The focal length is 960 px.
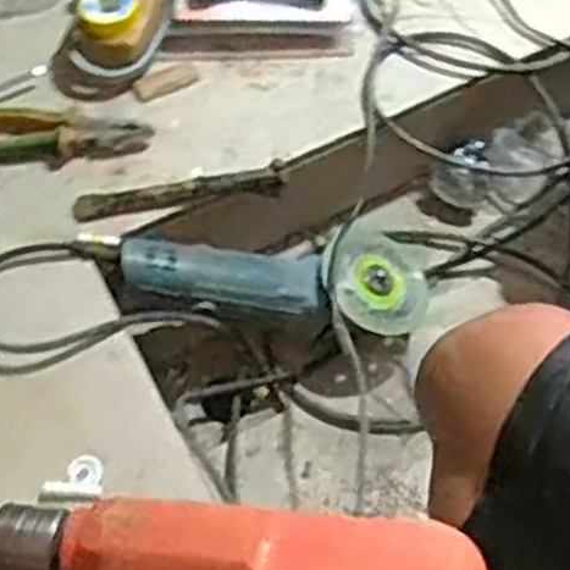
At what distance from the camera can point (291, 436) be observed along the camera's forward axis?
85.4cm

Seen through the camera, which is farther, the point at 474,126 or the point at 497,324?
the point at 474,126

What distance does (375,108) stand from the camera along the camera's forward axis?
2.877 ft

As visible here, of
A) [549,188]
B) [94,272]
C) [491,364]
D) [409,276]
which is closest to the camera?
[491,364]

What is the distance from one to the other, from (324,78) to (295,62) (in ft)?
0.115

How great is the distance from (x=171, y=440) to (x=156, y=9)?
40.7 centimetres

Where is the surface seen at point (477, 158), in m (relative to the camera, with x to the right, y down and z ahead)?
(0.192, -0.126, 0.955)

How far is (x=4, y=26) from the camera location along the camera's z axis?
960 mm

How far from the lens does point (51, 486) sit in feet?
2.304

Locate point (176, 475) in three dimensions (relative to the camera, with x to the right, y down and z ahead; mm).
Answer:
(-83, 144, 741)

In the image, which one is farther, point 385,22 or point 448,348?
point 385,22

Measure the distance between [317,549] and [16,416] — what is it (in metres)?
0.421

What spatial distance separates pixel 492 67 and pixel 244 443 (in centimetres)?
42.4

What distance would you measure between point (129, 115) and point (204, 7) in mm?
133

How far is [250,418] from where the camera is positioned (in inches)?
34.08

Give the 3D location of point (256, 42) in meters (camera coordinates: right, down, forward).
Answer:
(-0.027, -0.233, 0.910)

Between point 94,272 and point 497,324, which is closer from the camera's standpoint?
point 497,324

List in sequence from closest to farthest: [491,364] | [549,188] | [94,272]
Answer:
1. [491,364]
2. [94,272]
3. [549,188]

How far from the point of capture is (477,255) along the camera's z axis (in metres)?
0.948

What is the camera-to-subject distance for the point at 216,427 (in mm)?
865

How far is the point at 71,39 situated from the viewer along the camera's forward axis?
0.880 m

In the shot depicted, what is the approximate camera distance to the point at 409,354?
876 millimetres

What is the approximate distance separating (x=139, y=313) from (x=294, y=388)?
0.550 ft
